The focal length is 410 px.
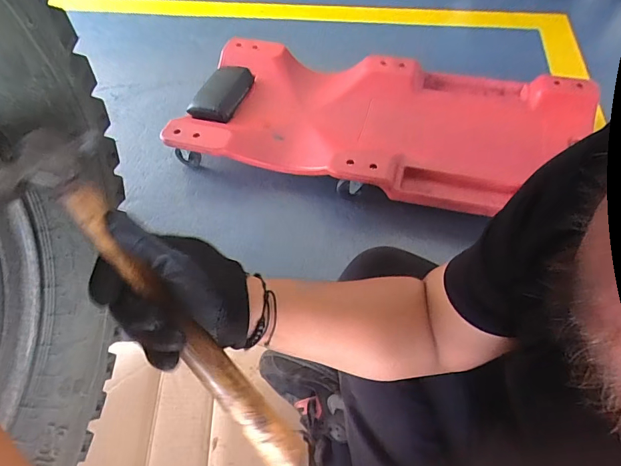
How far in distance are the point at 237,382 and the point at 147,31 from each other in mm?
1517

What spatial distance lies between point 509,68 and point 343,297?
1.36 metres

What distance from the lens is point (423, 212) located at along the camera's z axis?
0.89m

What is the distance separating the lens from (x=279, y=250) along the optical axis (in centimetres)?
91.8

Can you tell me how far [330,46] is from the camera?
58.38 inches

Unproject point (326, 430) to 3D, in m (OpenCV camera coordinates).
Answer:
(0.025, 0.297, 0.610)

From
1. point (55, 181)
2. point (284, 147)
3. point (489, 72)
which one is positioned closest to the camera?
point (55, 181)

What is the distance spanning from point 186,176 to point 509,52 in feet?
3.70

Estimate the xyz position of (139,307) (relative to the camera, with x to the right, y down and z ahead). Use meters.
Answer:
(-0.127, 0.055, 0.302)

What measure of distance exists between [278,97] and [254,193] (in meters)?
0.29

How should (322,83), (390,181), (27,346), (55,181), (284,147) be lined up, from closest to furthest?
(55,181)
(27,346)
(390,181)
(284,147)
(322,83)

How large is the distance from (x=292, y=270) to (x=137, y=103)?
73.0cm

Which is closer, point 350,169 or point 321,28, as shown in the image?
point 350,169

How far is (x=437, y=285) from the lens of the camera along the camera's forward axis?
1.471 feet

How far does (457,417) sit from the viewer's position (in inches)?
21.64

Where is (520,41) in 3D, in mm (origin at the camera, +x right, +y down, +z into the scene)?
(687, -626, 1333)

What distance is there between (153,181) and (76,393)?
0.70m

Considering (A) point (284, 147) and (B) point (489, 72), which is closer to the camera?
(A) point (284, 147)

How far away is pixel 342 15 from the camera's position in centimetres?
138.3

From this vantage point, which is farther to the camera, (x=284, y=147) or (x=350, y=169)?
(x=284, y=147)

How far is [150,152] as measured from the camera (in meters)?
1.10

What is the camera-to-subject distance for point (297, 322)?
36.0 cm

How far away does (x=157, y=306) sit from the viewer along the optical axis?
309 mm
